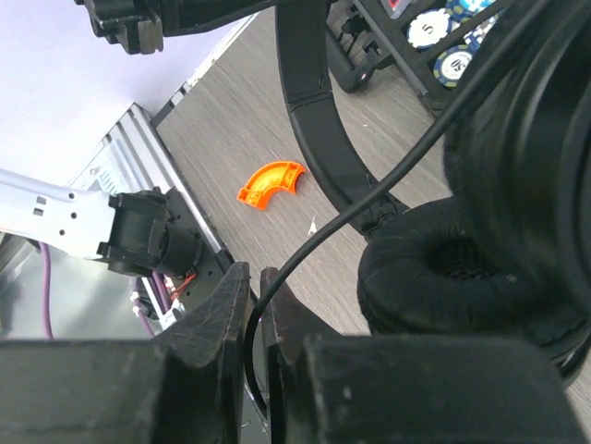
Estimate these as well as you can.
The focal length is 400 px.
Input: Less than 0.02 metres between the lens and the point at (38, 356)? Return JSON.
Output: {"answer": false}
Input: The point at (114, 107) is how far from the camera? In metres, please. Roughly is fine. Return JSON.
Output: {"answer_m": 0.66}
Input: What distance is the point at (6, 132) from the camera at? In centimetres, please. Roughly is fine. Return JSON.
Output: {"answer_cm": 58}
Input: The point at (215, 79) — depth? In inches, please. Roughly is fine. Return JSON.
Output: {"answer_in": 23}
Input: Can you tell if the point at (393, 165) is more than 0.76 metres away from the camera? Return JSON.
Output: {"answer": false}
